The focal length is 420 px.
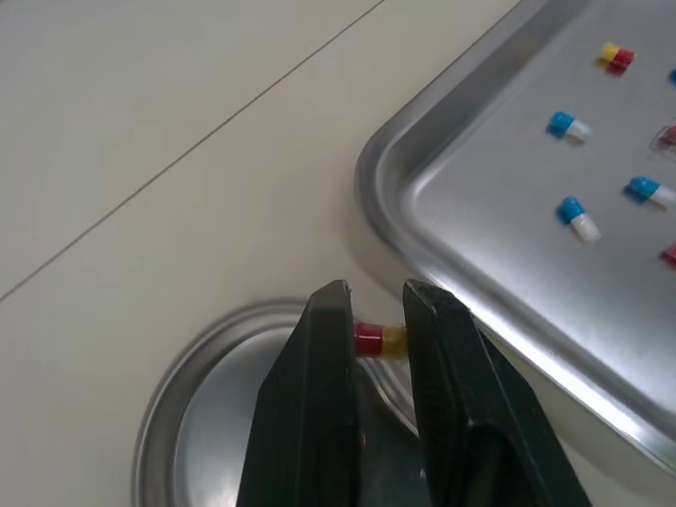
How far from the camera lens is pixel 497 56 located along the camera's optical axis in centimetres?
22.7

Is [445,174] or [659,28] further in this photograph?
[659,28]

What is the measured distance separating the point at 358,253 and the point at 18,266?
0.184m

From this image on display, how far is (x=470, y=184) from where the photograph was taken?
0.218m

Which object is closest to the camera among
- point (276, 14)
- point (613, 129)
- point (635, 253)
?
point (635, 253)

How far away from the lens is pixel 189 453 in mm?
172

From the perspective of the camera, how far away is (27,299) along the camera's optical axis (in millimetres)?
217

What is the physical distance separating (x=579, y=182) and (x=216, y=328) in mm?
192

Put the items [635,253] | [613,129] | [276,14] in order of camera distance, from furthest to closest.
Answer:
[276,14], [613,129], [635,253]

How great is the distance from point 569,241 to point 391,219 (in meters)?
0.089

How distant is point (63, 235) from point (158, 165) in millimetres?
64

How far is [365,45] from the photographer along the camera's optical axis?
271mm

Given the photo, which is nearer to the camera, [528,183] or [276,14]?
[528,183]

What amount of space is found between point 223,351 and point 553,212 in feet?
0.557

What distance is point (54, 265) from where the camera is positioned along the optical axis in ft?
0.738

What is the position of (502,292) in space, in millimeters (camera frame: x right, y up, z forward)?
(76, -18, 193)

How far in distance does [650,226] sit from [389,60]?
0.566 ft

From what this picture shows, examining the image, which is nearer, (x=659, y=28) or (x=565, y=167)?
(x=565, y=167)

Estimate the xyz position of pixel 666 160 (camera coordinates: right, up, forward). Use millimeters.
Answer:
(171, 49, 215)

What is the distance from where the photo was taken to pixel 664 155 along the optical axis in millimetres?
216

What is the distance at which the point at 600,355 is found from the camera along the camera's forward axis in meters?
0.177

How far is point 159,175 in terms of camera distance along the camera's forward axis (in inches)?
9.60

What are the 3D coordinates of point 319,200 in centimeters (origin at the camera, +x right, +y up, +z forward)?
(-0.9, 2.7, 22.2)
